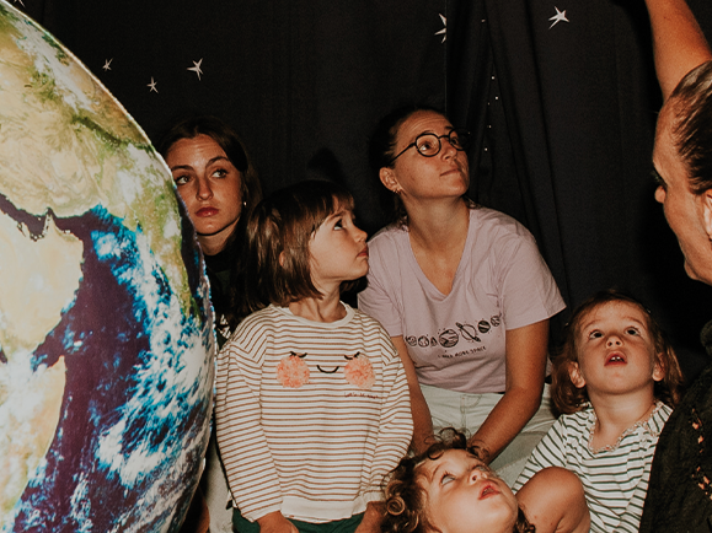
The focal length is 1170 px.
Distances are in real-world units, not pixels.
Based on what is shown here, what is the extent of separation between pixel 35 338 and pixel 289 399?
7.49 feet

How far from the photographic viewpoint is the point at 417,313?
3.67m

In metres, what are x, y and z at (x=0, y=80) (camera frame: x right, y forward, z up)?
(-0.34, 1.08, 0.18)

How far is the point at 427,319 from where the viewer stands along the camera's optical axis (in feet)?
12.0

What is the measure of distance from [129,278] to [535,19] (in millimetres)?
2764

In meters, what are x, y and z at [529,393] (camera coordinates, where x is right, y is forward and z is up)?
(0.50, 3.56, -0.38)

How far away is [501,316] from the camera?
3606mm

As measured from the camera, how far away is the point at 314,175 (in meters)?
4.18

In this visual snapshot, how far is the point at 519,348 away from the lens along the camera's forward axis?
3550 mm

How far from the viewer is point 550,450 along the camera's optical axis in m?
3.18

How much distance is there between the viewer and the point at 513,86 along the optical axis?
12.3 ft

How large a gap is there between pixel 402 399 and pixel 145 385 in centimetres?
227

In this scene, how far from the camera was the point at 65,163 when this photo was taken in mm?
1085

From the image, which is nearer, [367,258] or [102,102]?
[102,102]

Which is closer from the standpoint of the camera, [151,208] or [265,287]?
[151,208]

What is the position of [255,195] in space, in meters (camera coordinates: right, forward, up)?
(-0.33, 3.71, 0.23)

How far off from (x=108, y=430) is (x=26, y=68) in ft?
1.20

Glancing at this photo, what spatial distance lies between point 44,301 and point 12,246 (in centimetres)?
6

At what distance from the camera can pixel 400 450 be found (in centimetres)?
334

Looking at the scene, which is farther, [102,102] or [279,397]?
[279,397]

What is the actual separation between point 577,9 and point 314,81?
1011mm
